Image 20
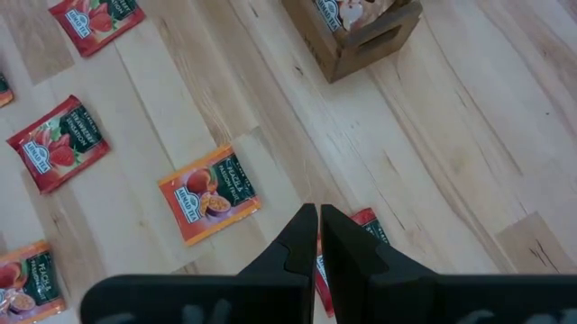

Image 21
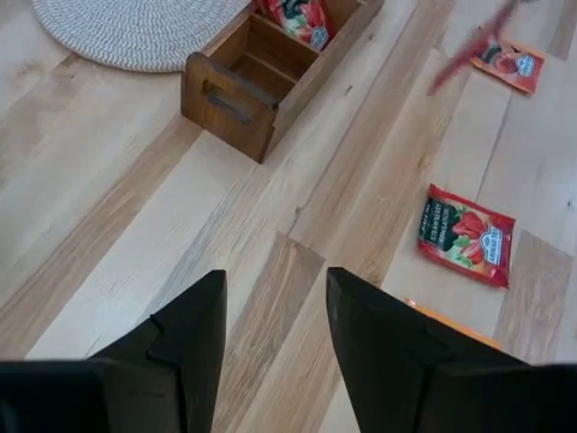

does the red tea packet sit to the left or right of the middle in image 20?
left
